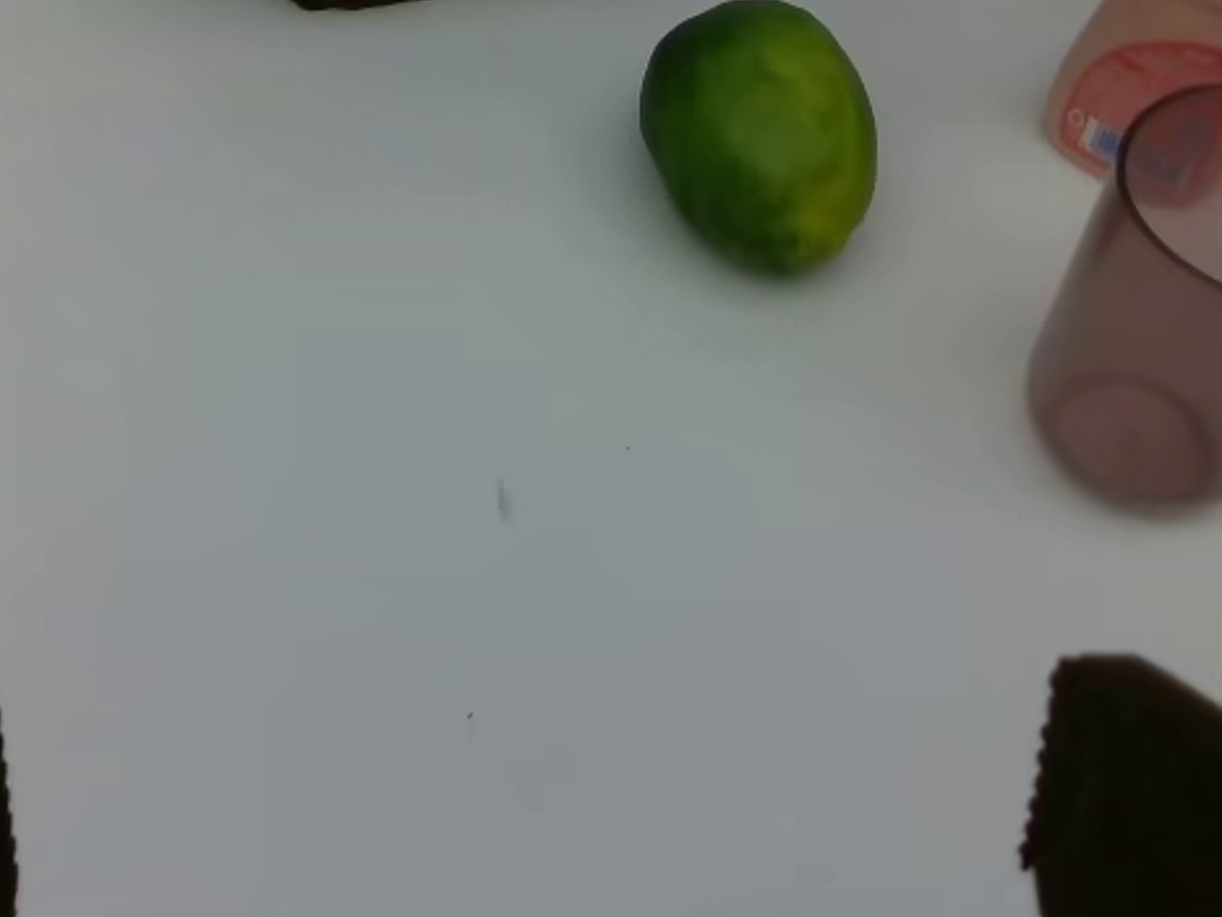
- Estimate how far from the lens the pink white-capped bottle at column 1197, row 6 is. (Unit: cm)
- 43.0 centimetres.
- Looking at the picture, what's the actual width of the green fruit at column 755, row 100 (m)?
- 0.060 metres.
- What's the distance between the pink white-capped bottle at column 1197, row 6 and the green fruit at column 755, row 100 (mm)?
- 119 millimetres.
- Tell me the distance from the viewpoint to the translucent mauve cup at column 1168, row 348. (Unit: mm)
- 373 millimetres.
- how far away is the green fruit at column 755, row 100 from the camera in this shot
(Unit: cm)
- 44.1 centimetres.
